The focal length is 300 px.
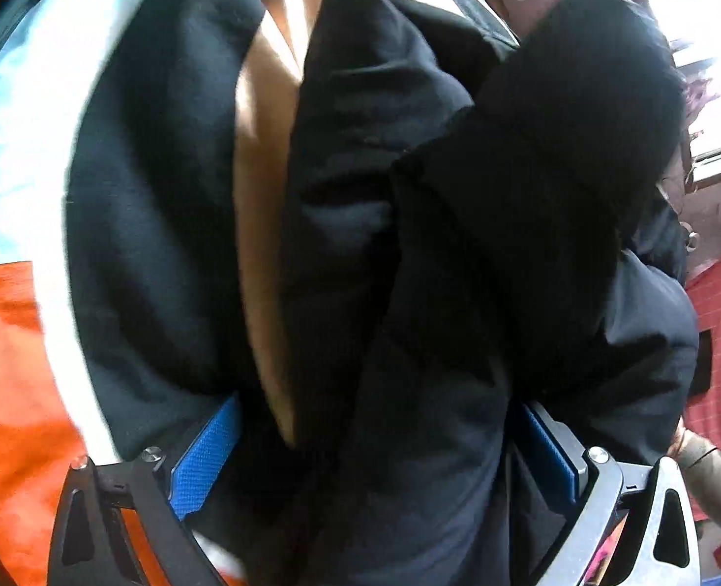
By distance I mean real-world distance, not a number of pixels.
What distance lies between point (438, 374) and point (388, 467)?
2.8 cm

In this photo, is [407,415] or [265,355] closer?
[407,415]

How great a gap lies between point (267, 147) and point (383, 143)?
42 millimetres

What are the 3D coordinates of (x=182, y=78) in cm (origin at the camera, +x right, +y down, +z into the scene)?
(-6.5, -7.7, 7.4)

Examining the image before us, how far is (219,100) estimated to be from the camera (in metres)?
0.084

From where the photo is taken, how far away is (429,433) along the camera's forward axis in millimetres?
69

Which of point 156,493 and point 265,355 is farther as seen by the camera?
point 265,355

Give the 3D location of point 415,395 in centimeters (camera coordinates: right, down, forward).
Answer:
(1.4, 2.6, 7.2)

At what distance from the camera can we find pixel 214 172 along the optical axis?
0.089 meters

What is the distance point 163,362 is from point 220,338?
0.025 meters

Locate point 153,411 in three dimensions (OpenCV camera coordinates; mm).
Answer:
(-78, 43, 87)

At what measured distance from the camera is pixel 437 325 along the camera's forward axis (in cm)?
7.5

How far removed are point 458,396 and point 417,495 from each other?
2.9 cm

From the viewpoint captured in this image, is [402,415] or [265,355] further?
[265,355]

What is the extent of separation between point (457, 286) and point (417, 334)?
16mm

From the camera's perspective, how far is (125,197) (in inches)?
3.01

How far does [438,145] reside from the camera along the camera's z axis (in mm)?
74

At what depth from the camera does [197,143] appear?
3.30 inches

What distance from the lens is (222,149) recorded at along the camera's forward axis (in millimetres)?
89

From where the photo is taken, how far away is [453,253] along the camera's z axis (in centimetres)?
7.6
